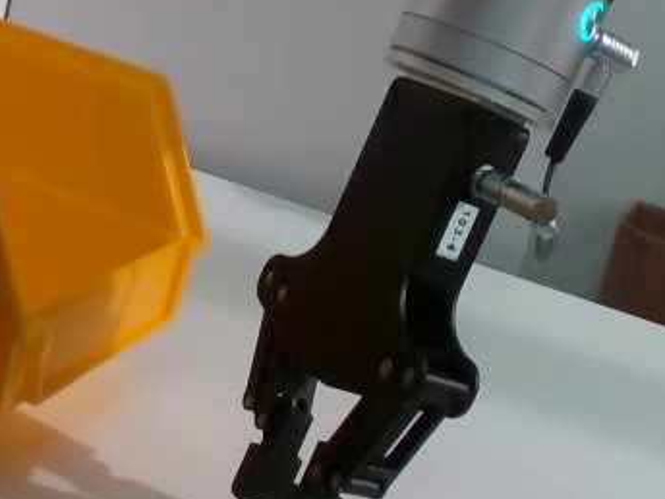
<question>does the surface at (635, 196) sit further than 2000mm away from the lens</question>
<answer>yes</answer>
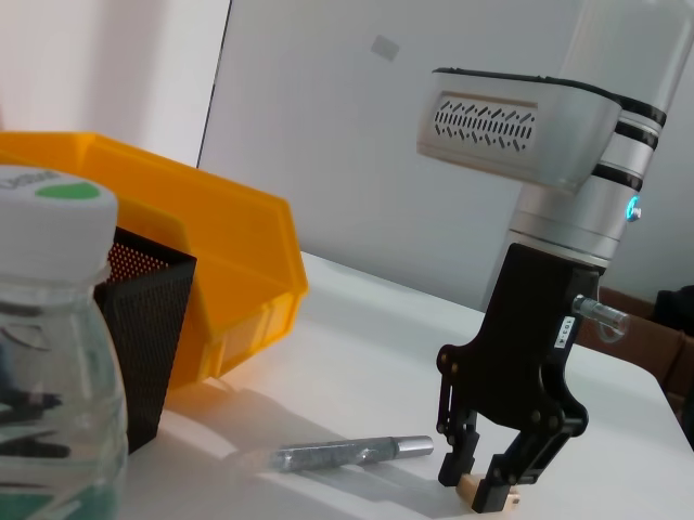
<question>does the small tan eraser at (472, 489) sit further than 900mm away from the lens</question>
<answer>no</answer>
